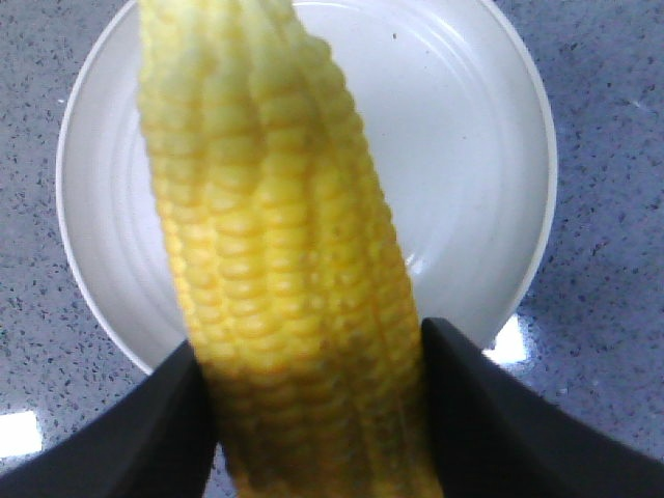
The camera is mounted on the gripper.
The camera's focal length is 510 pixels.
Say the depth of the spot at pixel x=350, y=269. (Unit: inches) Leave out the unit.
3.5
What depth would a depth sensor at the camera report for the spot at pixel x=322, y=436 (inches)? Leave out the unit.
3.7
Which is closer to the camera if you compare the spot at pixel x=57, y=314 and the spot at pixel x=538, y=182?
spot at pixel x=538, y=182
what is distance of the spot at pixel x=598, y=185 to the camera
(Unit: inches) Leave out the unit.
8.4
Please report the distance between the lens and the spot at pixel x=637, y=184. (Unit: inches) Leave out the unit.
8.3
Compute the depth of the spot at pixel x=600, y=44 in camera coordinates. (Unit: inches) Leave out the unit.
8.5
